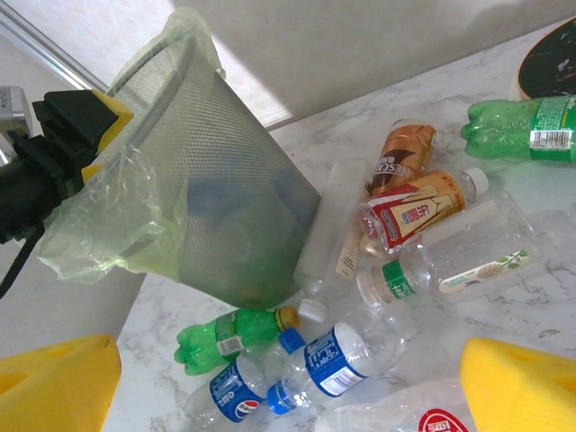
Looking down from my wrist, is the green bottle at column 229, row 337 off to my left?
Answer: yep
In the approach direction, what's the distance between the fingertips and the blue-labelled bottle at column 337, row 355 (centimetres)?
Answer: approximately 17.2 cm
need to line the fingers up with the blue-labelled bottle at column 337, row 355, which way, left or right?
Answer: right
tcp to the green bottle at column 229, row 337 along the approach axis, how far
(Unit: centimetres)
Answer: approximately 25.4 cm
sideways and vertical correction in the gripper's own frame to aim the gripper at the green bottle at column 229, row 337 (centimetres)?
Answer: left: 7.2 cm, down: 23.3 cm
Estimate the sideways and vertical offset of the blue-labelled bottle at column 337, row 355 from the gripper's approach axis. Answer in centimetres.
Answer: right: 4.3 cm, down: 17.6 cm
